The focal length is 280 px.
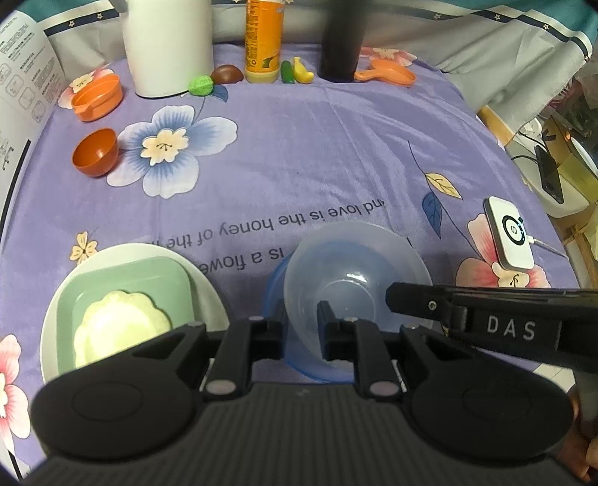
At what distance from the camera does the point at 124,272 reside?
0.204m

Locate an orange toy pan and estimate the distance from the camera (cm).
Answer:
[389, 75], 42.3 cm

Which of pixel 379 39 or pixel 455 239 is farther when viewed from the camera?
pixel 379 39

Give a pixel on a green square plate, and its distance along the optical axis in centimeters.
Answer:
(150, 284), 20.5 centimeters

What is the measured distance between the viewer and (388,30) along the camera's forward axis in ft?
1.355

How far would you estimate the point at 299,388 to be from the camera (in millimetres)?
60

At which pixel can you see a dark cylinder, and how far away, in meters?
(342, 41), 0.349 meters

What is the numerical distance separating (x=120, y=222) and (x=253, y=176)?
5.96 inches

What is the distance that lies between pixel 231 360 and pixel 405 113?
430 mm

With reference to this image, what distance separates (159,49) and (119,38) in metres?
0.203

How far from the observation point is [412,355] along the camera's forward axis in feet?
0.258

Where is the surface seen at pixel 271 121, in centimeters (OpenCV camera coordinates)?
(-4.0, -15.4, 33.8)

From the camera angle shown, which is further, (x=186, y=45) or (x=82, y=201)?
(x=186, y=45)

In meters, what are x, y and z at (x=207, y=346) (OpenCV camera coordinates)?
(-0.034, 0.038, 0.090)

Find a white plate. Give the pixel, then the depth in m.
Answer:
[209,295], 0.199 m

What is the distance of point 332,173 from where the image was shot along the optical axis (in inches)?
11.90

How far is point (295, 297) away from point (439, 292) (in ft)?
0.256

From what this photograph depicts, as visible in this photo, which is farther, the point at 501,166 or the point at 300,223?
the point at 501,166

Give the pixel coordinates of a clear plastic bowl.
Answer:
[355, 269]

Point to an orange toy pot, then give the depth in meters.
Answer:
(98, 98), 0.292 meters

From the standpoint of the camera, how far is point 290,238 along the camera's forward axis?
0.833 feet

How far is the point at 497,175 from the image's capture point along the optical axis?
35.3cm

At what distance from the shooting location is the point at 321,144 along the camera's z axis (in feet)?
1.068
